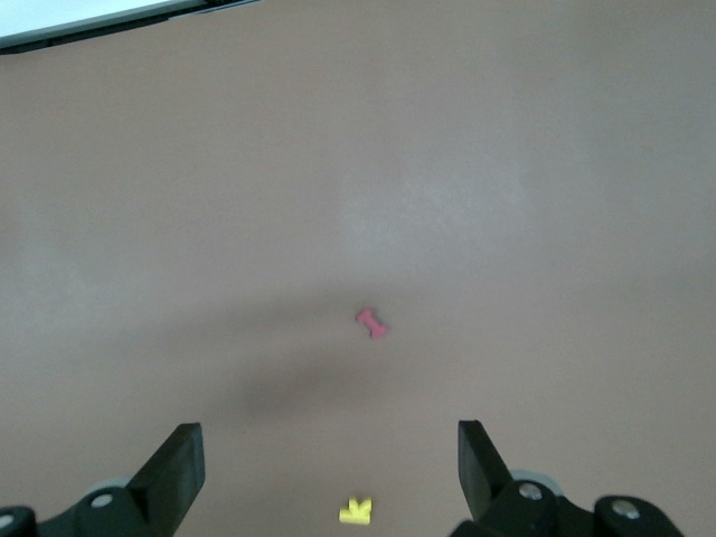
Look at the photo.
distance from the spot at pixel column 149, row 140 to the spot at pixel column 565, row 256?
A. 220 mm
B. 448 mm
B. 448 mm
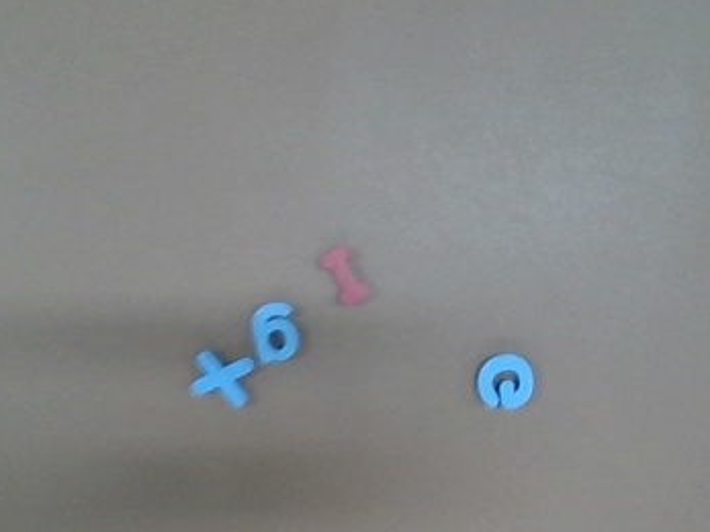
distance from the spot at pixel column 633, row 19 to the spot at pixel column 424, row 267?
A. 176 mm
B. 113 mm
A. 176 mm
